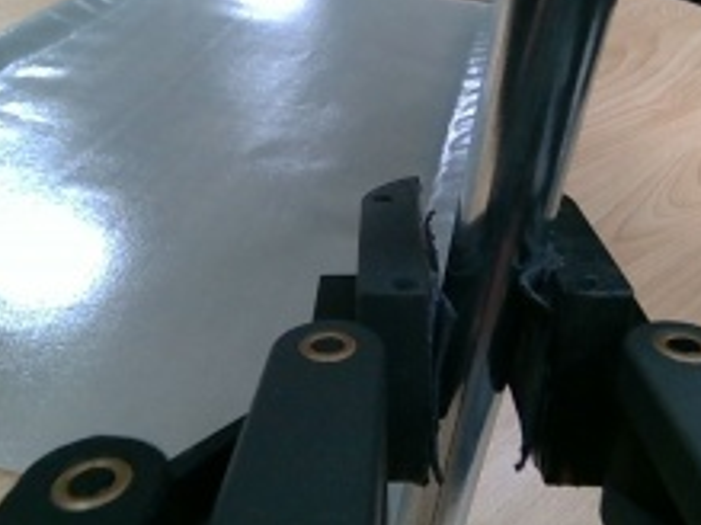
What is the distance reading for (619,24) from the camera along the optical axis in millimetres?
489

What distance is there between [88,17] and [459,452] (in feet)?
1.350

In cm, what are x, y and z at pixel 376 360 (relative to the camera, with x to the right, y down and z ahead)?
(0.3, 1.0, 7.3)

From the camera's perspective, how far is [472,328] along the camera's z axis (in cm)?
8.8

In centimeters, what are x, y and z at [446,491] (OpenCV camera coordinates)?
(1.4, 3.2, 9.9)

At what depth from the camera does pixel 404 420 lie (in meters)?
0.083

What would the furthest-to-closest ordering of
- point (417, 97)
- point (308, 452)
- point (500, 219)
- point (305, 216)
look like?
point (417, 97) > point (305, 216) > point (500, 219) > point (308, 452)

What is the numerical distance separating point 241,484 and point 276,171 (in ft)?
0.837

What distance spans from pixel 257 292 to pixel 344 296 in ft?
0.507

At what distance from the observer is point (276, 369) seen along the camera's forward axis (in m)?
0.072

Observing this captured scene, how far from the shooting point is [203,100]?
351mm

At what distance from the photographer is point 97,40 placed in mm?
399

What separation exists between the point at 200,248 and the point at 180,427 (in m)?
0.080

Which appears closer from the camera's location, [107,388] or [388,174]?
[107,388]

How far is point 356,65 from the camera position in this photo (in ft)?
1.300

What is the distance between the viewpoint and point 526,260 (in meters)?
0.084

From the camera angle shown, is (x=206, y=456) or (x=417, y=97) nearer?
(x=206, y=456)

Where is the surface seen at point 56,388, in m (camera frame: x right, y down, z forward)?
(-0.084, 0.036, 0.207)

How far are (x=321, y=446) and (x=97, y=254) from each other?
0.700ft

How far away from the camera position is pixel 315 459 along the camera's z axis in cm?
6.0

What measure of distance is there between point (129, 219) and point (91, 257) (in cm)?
2.4

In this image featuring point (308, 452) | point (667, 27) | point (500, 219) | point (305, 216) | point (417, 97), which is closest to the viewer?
point (308, 452)

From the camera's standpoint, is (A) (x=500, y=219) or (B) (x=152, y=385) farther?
(B) (x=152, y=385)
